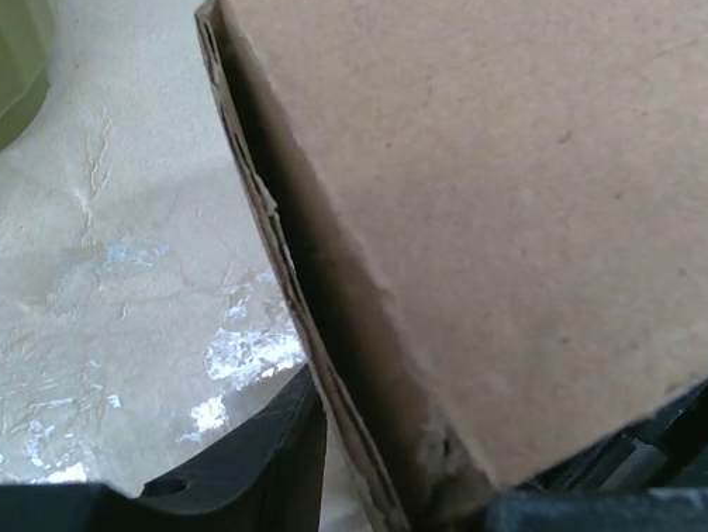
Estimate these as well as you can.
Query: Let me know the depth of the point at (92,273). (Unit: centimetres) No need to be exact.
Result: 22 centimetres
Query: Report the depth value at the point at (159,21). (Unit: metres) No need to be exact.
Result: 0.26 metres
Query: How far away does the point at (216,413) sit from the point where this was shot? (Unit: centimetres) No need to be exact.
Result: 21 centimetres
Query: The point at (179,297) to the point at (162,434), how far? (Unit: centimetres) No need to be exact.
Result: 5 centimetres
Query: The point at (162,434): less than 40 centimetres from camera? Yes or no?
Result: Yes
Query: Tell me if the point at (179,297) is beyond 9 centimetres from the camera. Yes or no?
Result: Yes
